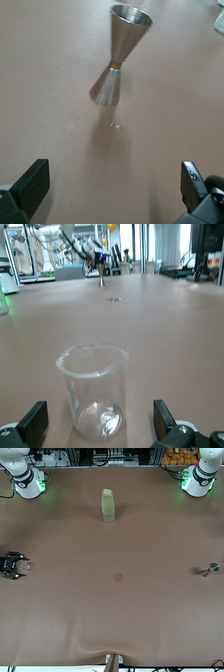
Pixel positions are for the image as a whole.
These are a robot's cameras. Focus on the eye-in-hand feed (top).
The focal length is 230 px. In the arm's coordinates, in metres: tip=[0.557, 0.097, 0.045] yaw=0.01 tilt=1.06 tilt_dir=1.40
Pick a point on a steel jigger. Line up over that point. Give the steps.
Steel jigger: at (118, 53)
Spot straight below the gripper: (100, 203)
Error right in the image ~ -0.010 m, ignoring height (the point only appears right of the landing spot because of the viewpoint)
Error up in the image ~ 0.132 m
Image right, in the arm's axes = (cos(yaw), sin(yaw)) = (cos(0.01), sin(0.01)) = (1.000, 0.010)
Image up, in the arm's axes = (-sin(yaw), cos(yaw)) = (-0.010, 1.000)
Move = error right * image right + error up * image up = -0.010 * (1.000, 0.010) + 0.132 * (-0.010, 1.000) = (-0.011, 0.132) m
Target = tip + move = (0.557, 0.097) + (-0.011, 0.132) = (0.546, 0.229) m
Distance to move = sqrt((-0.011)**2 + 0.132**2) = 0.132 m
Lined up before moving (within 0.02 m)? 0.132 >= 0.02, so no
